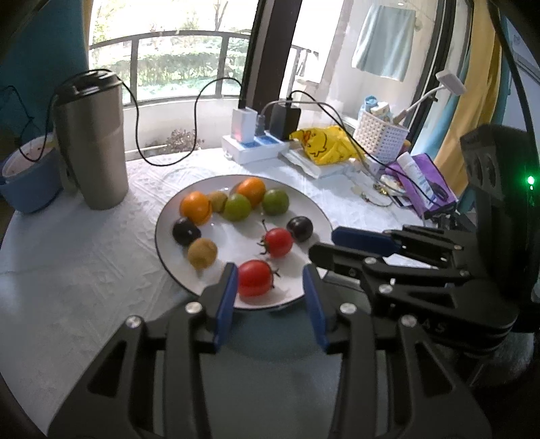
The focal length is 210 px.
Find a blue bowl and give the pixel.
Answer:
(27, 175)

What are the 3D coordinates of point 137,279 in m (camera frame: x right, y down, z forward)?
(-0.123, 0.058, 0.160)

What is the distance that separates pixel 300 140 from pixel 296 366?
1.129ft

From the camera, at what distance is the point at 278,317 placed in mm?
163

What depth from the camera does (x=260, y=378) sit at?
121 mm

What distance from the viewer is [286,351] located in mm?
142

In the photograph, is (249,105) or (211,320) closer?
(211,320)

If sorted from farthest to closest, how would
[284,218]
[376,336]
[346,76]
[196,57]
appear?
[346,76] → [196,57] → [284,218] → [376,336]

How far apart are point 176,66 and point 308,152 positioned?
1.69 metres

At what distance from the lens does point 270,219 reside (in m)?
0.24

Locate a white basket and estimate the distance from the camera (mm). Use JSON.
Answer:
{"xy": [381, 134], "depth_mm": 367}

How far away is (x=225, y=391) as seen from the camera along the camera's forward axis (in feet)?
0.36

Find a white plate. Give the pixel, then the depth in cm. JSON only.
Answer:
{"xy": [304, 209], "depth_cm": 24.4}

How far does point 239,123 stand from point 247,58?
0.677 feet

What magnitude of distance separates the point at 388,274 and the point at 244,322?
11.8cm

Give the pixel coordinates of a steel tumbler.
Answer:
(91, 141)

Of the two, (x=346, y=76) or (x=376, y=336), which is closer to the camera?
(x=376, y=336)

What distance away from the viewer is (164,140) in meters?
1.54

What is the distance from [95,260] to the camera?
0.516 ft

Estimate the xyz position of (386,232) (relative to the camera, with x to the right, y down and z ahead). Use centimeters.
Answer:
(9.5, 1.2, 14.6)

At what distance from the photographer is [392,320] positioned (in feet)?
0.23
